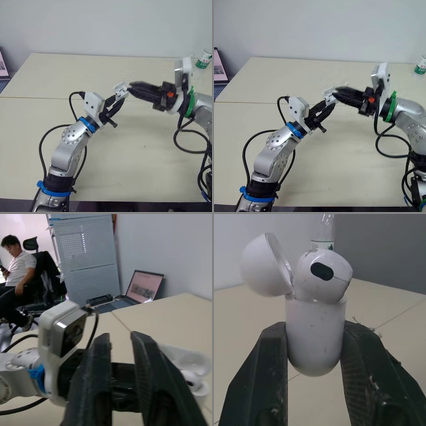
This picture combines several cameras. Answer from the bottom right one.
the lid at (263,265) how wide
About 1.5 centimetres

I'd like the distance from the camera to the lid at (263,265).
About 7.7 centimetres

